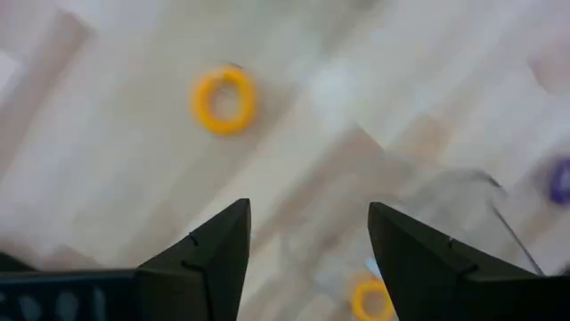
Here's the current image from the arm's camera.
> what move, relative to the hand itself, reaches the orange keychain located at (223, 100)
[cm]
Using the gripper's own axes, the move from the fingertips to the orange keychain located at (223, 100) is 6.7cm to the left, 2.0cm up and 16.2cm forward.
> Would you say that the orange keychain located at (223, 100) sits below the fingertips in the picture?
No.
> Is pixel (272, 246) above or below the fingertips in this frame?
In the frame, pixel (272, 246) is below the fingertips.
